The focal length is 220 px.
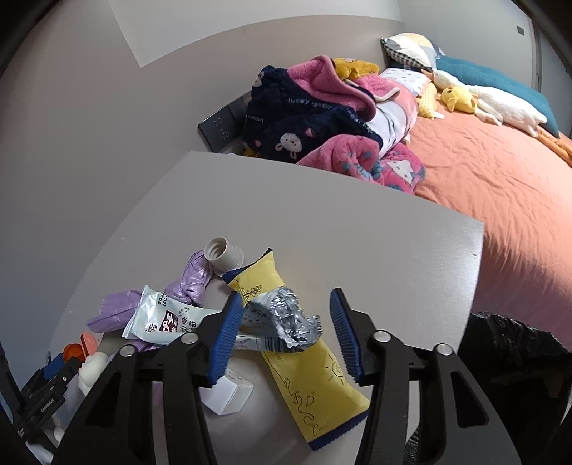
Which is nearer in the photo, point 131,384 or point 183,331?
point 131,384

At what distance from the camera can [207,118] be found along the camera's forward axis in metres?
0.398

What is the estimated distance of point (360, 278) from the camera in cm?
15.8

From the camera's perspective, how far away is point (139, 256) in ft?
0.838

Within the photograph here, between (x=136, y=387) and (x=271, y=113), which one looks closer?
(x=136, y=387)

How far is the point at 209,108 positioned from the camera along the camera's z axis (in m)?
0.392

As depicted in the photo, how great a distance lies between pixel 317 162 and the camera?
0.318 meters

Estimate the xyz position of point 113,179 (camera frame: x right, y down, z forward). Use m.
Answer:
(-0.313, -0.110, 0.296)

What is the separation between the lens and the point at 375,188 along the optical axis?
0.203 m

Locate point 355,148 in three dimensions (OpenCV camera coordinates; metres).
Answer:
(0.104, -0.138, 0.298)

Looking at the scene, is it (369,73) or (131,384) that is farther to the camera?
(369,73)

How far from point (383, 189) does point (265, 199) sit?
12.5 cm

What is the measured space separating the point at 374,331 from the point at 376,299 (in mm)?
70

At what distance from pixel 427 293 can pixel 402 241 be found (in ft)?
0.159

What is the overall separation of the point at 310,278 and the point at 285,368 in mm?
74

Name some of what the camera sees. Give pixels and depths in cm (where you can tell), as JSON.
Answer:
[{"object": "pale wrapper", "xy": [163, 317], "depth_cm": 13.5}, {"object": "yellow snack bag", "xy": [311, 365], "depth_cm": 11.6}, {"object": "lilac plastic bag", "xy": [186, 286], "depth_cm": 17.1}, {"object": "black bin bag", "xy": [515, 361]}, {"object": "orange sheet", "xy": [501, 186]}, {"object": "white cap", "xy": [223, 256], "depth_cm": 17.7}]

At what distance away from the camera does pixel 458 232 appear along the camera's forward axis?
15.0 centimetres

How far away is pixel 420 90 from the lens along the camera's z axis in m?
0.750
